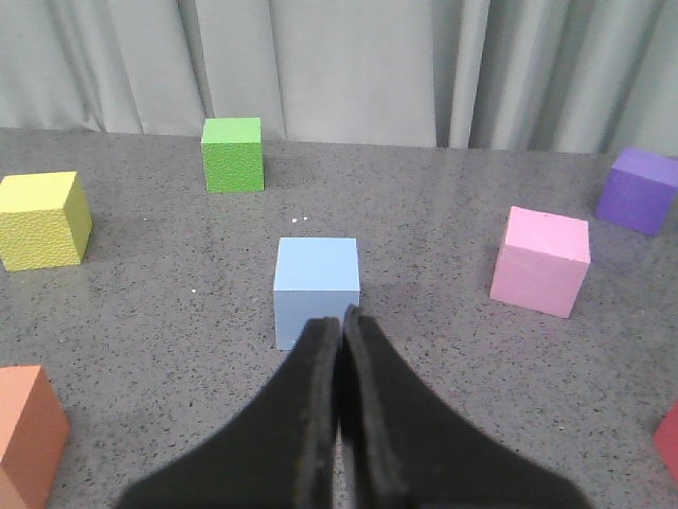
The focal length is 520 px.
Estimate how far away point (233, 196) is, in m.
0.565
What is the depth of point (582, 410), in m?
0.356
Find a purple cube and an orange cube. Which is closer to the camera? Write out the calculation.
Purple cube: at (641, 186), depth ≈ 50.9 cm
Orange cube: at (34, 423), depth ≈ 28.7 cm
Depths: 28.7 < 50.9
Answer: orange cube
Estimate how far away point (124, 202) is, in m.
0.549
